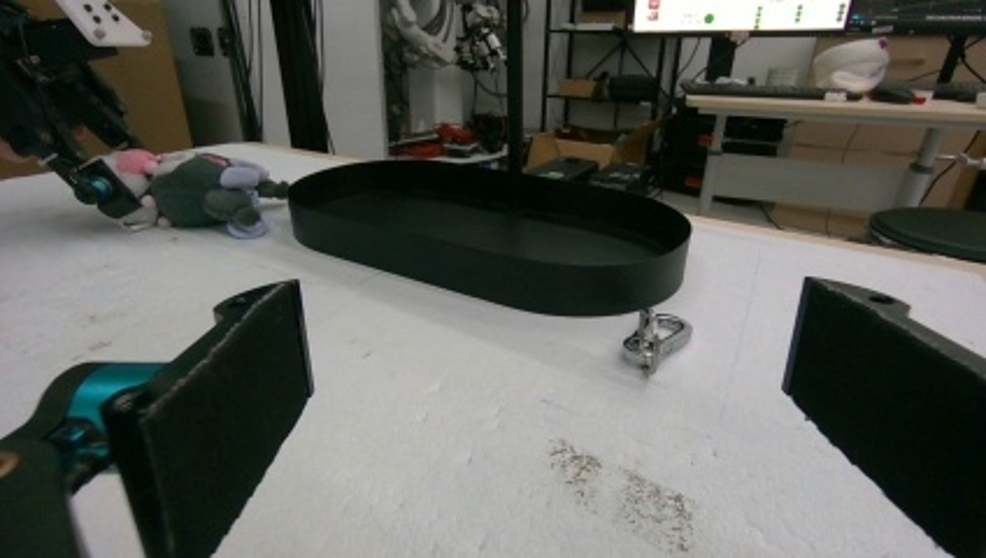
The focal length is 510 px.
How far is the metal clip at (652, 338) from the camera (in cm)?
23.2
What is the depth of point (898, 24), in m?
1.380
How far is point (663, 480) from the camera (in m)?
0.165
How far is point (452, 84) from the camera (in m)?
3.105
